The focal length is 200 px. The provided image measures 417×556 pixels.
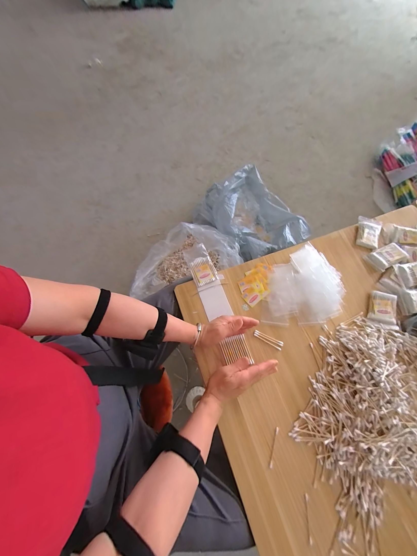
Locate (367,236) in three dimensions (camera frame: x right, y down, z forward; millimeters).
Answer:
(434, -114, 550)

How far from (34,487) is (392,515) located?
0.580 meters

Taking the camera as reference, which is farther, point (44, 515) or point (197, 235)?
point (197, 235)

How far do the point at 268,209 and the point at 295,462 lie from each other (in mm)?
1069

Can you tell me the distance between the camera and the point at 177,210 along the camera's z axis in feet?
4.356

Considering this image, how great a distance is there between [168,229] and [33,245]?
1.070m

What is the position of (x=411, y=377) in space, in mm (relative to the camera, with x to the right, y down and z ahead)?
(446, 218, 444)

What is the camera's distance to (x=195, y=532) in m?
0.343

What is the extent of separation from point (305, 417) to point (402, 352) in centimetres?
26.8

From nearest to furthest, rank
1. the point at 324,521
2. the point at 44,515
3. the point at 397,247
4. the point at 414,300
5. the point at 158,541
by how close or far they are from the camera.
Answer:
the point at 44,515, the point at 158,541, the point at 324,521, the point at 414,300, the point at 397,247

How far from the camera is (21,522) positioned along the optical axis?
15.2 centimetres

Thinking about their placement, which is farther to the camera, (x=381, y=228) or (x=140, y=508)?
(x=381, y=228)

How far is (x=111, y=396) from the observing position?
35.3cm

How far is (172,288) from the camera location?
0.534 m

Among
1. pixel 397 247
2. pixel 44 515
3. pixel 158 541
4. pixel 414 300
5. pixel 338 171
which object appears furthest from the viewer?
pixel 338 171

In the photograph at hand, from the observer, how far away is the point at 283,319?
48.8cm

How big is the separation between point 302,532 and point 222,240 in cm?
80.7

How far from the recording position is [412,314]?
0.475 meters

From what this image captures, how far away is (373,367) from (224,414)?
32.6cm

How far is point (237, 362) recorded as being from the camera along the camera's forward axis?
40.1 cm

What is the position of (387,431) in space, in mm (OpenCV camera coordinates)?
(345, 296, 389)

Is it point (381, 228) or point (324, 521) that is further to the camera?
point (381, 228)

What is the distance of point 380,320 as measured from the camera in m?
0.481
